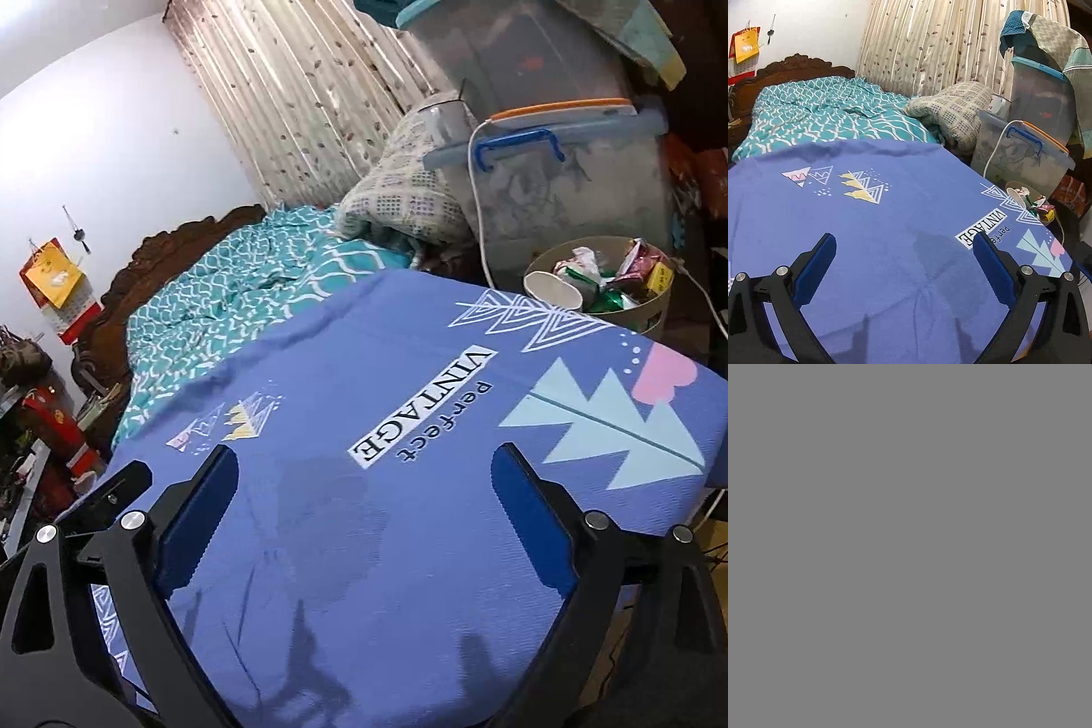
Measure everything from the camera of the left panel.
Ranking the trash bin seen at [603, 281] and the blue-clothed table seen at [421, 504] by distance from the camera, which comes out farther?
The trash bin
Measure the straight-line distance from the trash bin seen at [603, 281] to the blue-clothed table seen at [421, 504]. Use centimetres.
35.5cm
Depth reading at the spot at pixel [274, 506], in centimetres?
30.0cm
